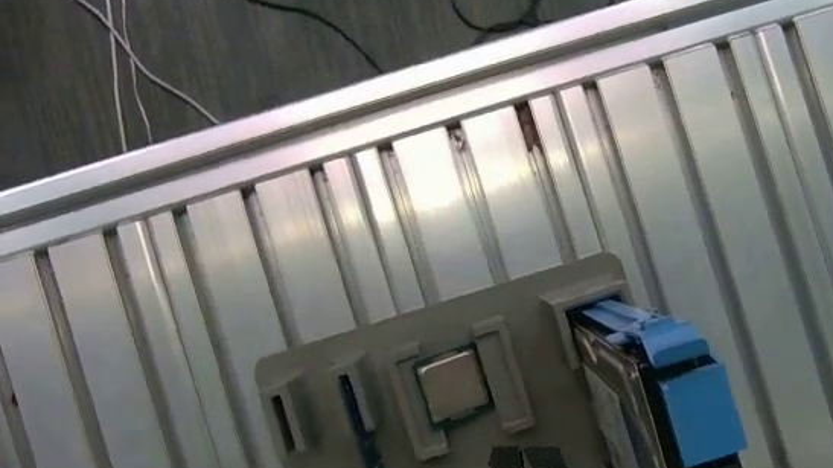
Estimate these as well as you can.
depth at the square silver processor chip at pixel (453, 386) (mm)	317
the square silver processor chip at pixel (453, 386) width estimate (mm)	31
